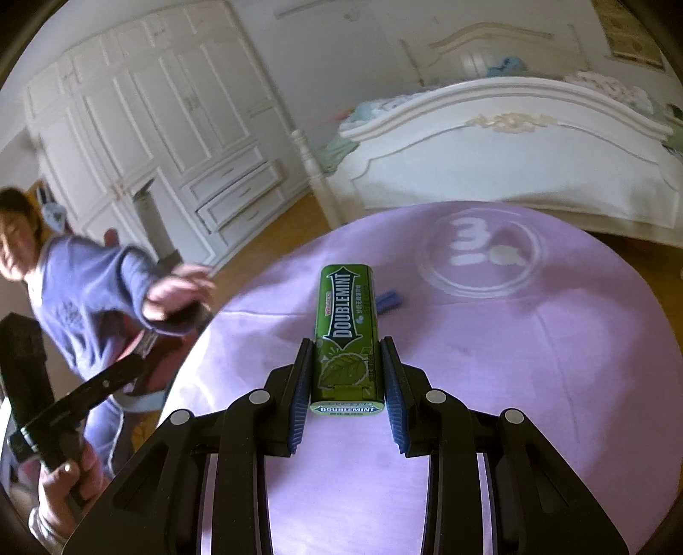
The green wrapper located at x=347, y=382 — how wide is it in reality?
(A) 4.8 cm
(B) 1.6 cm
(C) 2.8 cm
(C) 2.8 cm

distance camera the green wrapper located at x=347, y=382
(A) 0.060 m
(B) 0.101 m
(B) 0.101 m

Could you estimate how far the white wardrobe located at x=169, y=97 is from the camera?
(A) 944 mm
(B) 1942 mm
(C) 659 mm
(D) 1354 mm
(D) 1354 mm

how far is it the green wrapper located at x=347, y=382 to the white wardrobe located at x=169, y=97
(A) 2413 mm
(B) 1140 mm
(A) 2413 mm

